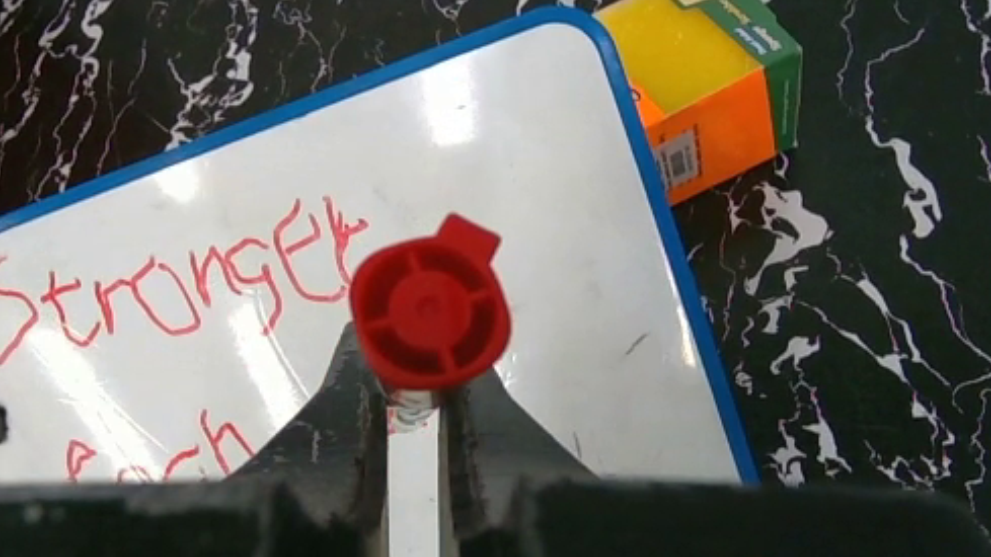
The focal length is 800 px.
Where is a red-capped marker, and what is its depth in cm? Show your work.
Pixel: (428, 304)
Edges: (420, 239), (441, 390)
Apparent size = sqrt((441 - 420)^2 + (390 - 239)^2) = 152 px
Physical size ≈ 1.6 cm
Distance = focal length * physical size / apparent size = 800 * 1.6 / 152 = 8.4 cm
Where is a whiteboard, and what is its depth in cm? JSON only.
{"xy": [153, 314], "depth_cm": 29.4}
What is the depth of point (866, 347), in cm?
32.0
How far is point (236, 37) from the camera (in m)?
0.56
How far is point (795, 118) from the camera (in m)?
0.36
